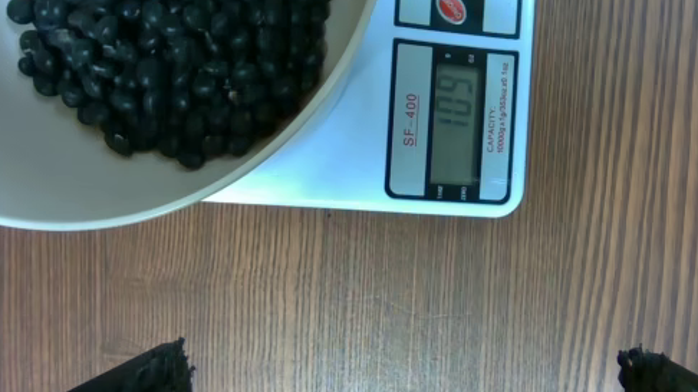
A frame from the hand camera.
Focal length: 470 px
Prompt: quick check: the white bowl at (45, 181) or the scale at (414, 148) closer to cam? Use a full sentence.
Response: When the white bowl at (45, 181) and the scale at (414, 148) are compared by distance to the camera, the closer is the white bowl.

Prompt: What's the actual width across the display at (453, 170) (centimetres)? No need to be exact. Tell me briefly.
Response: For the display at (453, 170), the width is 2 centimetres.

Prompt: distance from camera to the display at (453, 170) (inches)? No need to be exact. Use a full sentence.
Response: Seen from the camera, the display at (453, 170) lies at a depth of 8 inches.

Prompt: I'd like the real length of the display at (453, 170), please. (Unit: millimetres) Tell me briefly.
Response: Lengthwise, the display at (453, 170) comes in at around 51 millimetres.

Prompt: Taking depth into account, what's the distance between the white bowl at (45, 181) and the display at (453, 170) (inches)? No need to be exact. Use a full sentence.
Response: A string stretched from the white bowl at (45, 181) to the display at (453, 170) would measure 6 inches.

